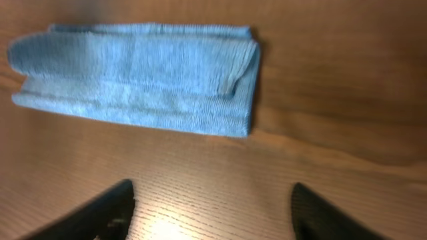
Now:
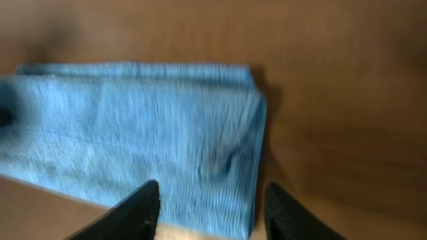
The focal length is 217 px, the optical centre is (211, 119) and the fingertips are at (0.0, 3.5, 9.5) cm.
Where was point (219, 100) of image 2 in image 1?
[230, 46]
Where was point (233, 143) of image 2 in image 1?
[239, 74]
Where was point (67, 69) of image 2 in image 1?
[98, 27]
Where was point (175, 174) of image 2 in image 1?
[197, 98]
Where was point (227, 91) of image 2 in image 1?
[235, 40]
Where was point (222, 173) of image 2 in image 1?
[230, 94]
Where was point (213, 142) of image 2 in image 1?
[226, 72]
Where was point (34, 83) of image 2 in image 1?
[73, 38]
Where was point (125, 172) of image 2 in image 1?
[158, 102]
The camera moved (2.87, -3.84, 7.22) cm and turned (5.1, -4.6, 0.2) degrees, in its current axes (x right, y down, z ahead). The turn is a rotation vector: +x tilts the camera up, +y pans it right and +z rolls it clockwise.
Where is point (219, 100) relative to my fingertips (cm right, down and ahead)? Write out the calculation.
Match in image 1: (230, 46)
Lens distortion: small
With the camera's turn undone = (230, 46) rotated by (-5.1, 4.6, -0.2) degrees = (247, 66)
Shift in y = 66 - 100 = -34 px
Pixels from centre = 66 - 119 = -53 px
Depth = (focal length * move down - pixels from centre * move ahead) / shift = (217 * (-3.84) - (-53) * 7.22) / (-34) = (-833.28 - (-382.66)) / (-34) = -450.62 / (-34) = 13.3 cm
Right of the camera = (x - centre x) * depth / focal length = (219 - 211) * 13.3 / 217 = 0.5 cm
Down from the camera = (y - centre y) * depth / focal length = (100 - 119) * 13.3 / 217 = -1.2 cm
Offset = (right, down, depth) - fingertips = (0.5, -1.2, 13.3) - (0.0, 3.5, 9.5) = (0.5, -4.7, 3.8) cm
If I closed now, would that point be between the fingertips? no
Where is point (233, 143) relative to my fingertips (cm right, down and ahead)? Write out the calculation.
Match in image 1: (239, 74)
Lens distortion: small
With the camera's turn undone = (239, 74) rotated by (-5.1, 4.6, -0.2) degrees = (256, 93)
Shift in y = 93 - 143 = -50 px
Pixels from centre = 93 - 119 = -26 px
Depth = (focal length * move down - pixels from centre * move ahead) / shift = (217 * (-3.84) - (-26) * 7.22) / (-50) = (-833.28 - (-187.72)) / (-50) = -645.56 / (-50) = 12.9 cm
Right of the camera = (x - centre x) * depth / focal length = (233 - 211) * 12.9 / 217 = 1.3 cm
Down from the camera = (y - centre y) * depth / focal length = (143 - 119) * 12.9 / 217 = 1.4 cm
Offset = (right, down, depth) - fingertips = (1.3, 1.4, 12.9) - (0.0, 3.5, 9.5) = (1.3, -2.1, 3.4) cm
If I closed now, would that point be between the fingertips? no
